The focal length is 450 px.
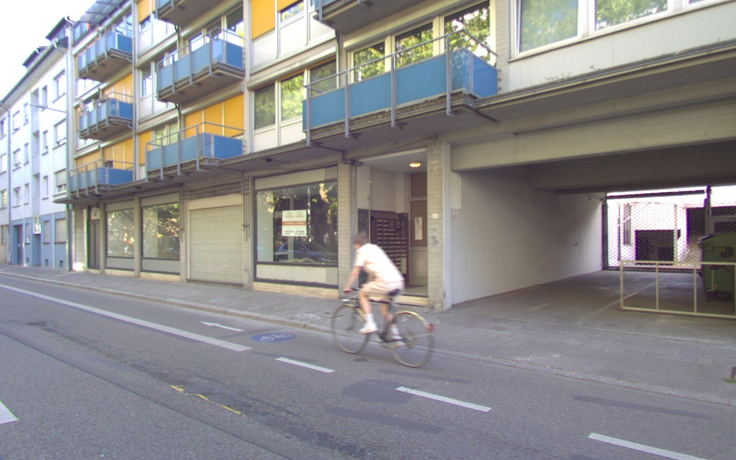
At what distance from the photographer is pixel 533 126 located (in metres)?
8.27

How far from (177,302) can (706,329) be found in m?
11.1

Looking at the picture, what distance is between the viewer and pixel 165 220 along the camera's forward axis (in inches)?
918

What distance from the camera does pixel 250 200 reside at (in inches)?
523

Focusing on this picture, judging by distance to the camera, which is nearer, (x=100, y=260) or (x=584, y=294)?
(x=584, y=294)

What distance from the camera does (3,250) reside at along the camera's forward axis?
35079 millimetres

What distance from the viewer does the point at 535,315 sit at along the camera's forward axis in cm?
825

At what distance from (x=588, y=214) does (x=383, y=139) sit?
11.6 m

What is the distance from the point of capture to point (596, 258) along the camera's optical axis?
18837mm

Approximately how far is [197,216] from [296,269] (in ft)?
17.9

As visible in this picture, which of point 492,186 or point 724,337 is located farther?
point 492,186

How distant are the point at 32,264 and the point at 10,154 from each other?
404 inches

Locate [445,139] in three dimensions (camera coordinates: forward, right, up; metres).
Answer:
(9.09, 1.55, 1.77)

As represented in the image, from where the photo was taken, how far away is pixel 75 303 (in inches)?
480

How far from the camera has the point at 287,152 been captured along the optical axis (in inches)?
426

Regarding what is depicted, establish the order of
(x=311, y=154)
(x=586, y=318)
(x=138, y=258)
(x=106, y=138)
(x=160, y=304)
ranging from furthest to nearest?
(x=106, y=138) > (x=138, y=258) > (x=160, y=304) > (x=311, y=154) > (x=586, y=318)

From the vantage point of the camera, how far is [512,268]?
12.0 m

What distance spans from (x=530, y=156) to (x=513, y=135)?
20.3 inches

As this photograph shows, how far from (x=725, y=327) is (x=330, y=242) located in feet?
54.2

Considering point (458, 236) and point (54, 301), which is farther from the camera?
point (54, 301)

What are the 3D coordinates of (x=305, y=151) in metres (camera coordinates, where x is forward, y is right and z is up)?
(10.66, -1.51, 1.83)

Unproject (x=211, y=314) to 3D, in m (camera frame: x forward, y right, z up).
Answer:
(10.13, -3.64, -1.90)

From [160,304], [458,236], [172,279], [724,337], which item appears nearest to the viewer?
[724,337]
